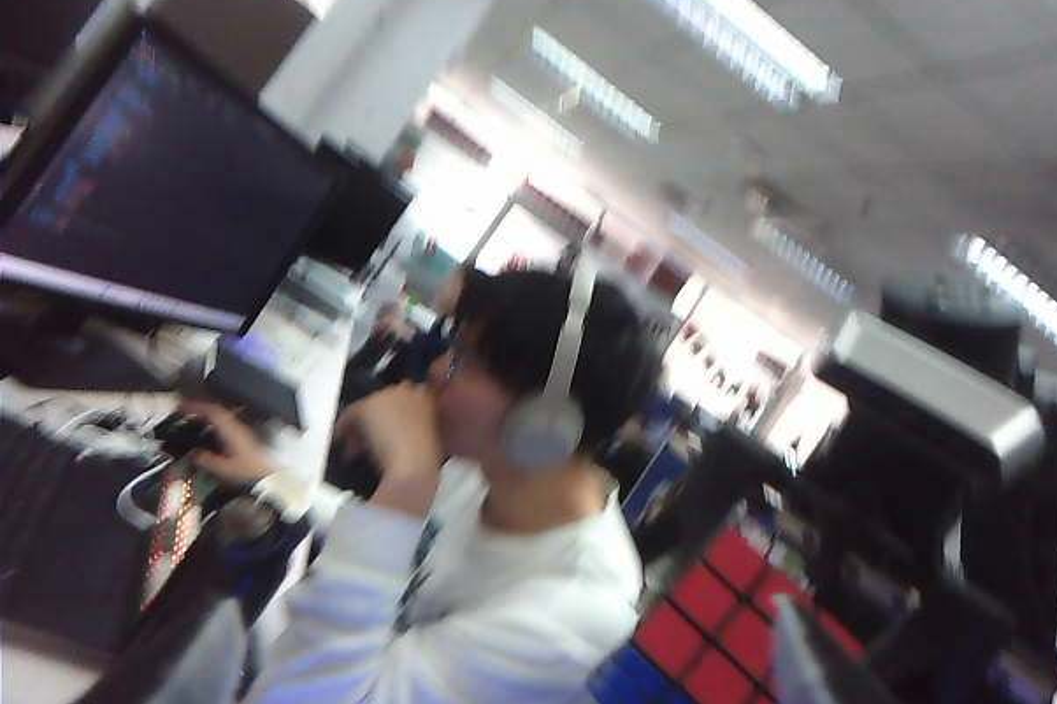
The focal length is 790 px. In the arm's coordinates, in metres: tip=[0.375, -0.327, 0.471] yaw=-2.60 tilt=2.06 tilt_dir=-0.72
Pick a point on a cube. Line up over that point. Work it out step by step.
Cube: at (711, 636)
Spot straight below the gripper: below the image
Offset right in the image ≈ 0.082 m
Offset up in the image ≈ 0.175 m
Image right, in the arm's axes = (cos(yaw), sin(yaw)) = (cos(-2.60), sin(-2.60)) = (-0.857, -0.516)
Image up, in the arm's axes = (-sin(yaw), cos(yaw)) = (0.516, -0.857)
Move = offset right × image right + offset up × image up = 0.082 × (-0.857, -0.516) + 0.175 × (0.516, -0.857) = (0.020, -0.192) m
Target = tip + move = (0.375, -0.327) + (0.020, -0.192) = (0.395, -0.519) m
Length of the move = √(0.020² + (-0.192)²) = 0.193 m
Lined up before moving (within 0.02 m)? 0.193 ≥ 0.02, so no
